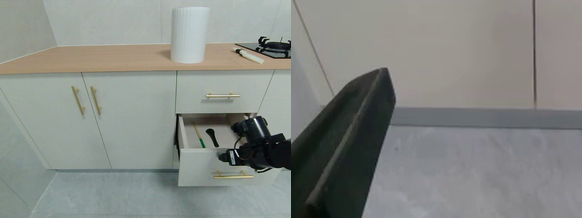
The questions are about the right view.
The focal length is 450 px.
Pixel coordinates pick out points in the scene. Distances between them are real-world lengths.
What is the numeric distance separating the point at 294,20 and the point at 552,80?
0.424 meters

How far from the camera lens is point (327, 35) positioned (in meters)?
0.766

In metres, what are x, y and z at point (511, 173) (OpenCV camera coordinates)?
(0.142, 0.121, 0.837)

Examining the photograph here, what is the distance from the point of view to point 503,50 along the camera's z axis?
0.721m

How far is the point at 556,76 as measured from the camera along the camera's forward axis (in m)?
0.740

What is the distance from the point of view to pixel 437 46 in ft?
2.424

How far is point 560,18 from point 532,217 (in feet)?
1.124

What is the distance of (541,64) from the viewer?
0.727m

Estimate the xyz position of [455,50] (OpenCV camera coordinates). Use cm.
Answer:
(3.4, -9.5, 73.9)

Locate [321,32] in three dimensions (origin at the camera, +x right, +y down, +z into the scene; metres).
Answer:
(-0.176, -0.122, 0.763)

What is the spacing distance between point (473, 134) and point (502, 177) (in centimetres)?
12.0

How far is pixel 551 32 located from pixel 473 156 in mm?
310

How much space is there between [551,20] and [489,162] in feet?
1.052

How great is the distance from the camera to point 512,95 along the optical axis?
78.9cm

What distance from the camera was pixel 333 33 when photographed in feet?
2.497

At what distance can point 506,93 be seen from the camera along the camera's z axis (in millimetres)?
786

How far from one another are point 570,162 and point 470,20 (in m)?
0.340

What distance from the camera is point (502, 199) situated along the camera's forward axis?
31.51 inches
